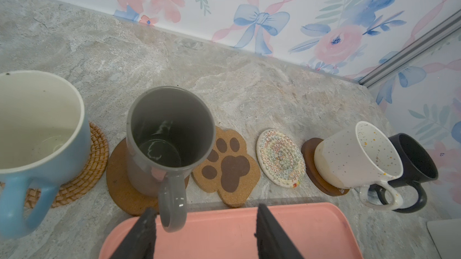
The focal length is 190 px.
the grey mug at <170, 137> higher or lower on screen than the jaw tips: higher
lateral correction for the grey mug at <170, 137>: left
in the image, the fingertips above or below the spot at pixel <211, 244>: above
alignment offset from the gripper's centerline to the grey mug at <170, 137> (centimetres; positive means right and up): [-4.3, -6.2]
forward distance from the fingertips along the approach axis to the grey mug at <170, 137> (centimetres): 15.7
